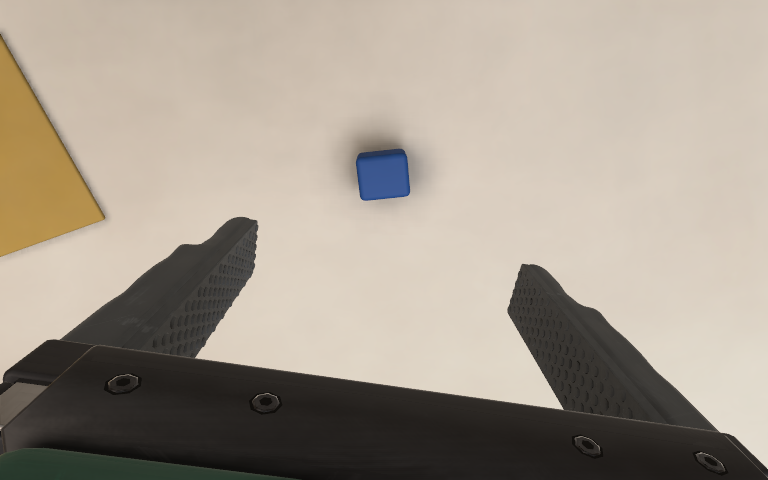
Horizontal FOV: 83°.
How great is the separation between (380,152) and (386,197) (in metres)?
0.035

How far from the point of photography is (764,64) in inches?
12.98

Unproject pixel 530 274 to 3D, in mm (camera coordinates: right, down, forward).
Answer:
(59, 14, 174)

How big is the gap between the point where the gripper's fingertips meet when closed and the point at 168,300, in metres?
0.095

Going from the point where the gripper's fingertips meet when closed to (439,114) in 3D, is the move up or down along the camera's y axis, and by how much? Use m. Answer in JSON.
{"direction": "up", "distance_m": 0.109}

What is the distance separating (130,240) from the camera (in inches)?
14.44

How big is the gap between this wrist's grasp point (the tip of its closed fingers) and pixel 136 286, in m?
0.098

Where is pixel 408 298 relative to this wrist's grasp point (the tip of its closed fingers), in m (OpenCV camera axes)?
(0.020, 0.040, 0.203)

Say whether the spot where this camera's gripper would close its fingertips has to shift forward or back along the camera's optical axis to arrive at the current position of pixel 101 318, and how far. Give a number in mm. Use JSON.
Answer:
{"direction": "back", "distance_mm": 90}

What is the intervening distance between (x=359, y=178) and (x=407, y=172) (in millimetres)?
36

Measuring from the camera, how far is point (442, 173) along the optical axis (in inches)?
13.88

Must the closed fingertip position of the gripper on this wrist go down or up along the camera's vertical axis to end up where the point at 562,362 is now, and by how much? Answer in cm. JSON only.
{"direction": "down", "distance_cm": 2.7}

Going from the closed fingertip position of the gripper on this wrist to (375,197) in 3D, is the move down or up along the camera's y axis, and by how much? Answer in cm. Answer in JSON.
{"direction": "up", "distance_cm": 4.3}

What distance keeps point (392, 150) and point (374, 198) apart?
41mm

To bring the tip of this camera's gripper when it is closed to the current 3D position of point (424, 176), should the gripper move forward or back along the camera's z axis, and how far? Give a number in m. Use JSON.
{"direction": "forward", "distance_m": 0.168}

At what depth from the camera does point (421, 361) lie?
409 mm

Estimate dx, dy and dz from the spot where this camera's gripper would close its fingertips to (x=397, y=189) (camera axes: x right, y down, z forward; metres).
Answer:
(0.008, -0.049, 0.137)

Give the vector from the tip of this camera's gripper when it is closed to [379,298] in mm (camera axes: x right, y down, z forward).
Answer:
(-6, 40, 202)

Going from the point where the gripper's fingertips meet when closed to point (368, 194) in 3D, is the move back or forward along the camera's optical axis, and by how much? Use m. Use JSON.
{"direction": "forward", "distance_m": 0.138}

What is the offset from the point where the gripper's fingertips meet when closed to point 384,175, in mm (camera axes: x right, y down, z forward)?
(-1, -59, 134)
